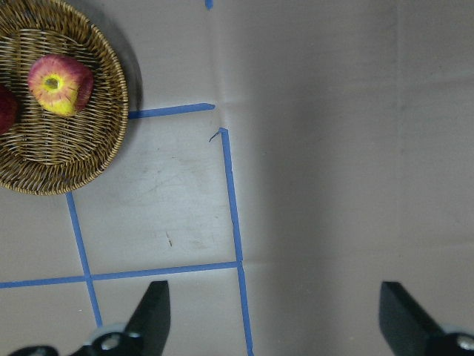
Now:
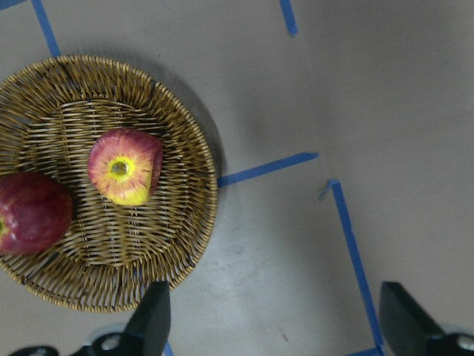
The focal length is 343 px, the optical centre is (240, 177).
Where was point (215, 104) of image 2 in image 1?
[141, 52]
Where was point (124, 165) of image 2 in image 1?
[56, 81]
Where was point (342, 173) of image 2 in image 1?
[230, 124]
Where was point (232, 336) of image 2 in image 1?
[131, 235]
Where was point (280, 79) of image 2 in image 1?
[193, 43]
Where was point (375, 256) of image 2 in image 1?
[246, 192]
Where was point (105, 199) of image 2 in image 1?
[44, 109]
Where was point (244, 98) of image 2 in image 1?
[164, 52]
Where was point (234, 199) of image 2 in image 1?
[145, 129]
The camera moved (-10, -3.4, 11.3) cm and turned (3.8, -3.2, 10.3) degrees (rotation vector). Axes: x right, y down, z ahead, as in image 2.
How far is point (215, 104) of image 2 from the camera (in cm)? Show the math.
Same point in image 1: (141, 52)
Lens distortion: small
With the camera's turn undone = (141, 52) rotated by (-3.8, 3.2, -10.3) degrees = (145, 96)
Parallax in x = 145 − 215 = -70 px
Pixels from centre = 145 − 240 = -95 px
Depth = (focal length × move right − pixels from centre × move ahead) ÷ parallax = (343 × (-10) − (-95) × 11.3) ÷ (-70) = (-3430 − (-1073.5)) ÷ (-70) = -2356.5 ÷ (-70) = 33.7 cm
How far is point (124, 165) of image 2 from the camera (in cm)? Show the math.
Same point in image 1: (56, 81)
Lens distortion: small
With the camera's turn undone = (56, 81) rotated by (-3.8, 3.2, -10.3) degrees = (71, 138)
Parallax in x = 71 − 124 = -53 px
Pixels from centre = 71 − 240 = -169 px
Depth = (focal length × move right − pixels from centre × move ahead) ÷ parallax = (343 × (-10) − (-169) × 11.3) ÷ (-53) = (-3430 − (-1909.7)) ÷ (-53) = -1520.3 ÷ (-53) = 28.7 cm
